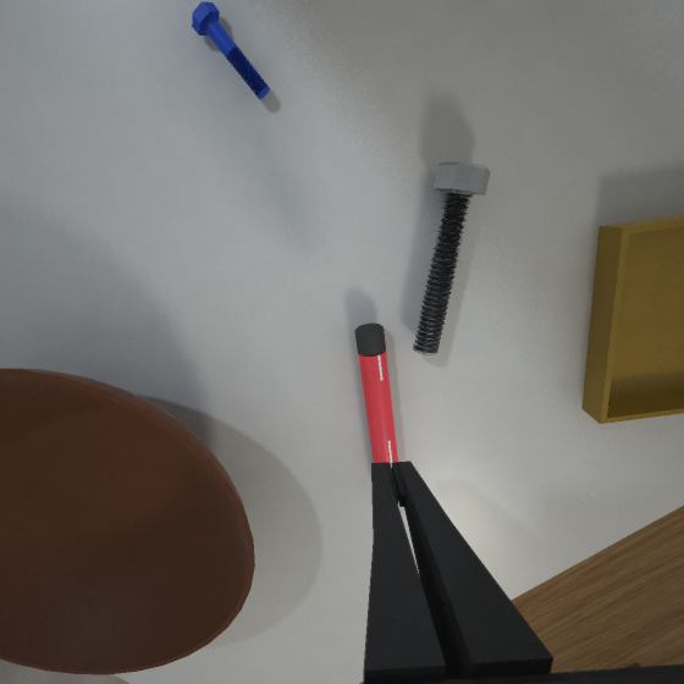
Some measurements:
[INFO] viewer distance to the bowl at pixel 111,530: 8.5 inches
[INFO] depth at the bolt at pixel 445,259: 6.1 inches
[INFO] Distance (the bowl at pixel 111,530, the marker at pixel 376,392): 7.0 inches
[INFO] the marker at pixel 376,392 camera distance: 6.9 inches
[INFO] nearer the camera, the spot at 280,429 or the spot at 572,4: the spot at 572,4
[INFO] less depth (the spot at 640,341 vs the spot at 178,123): the spot at 178,123
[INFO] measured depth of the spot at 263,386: 7.4 inches
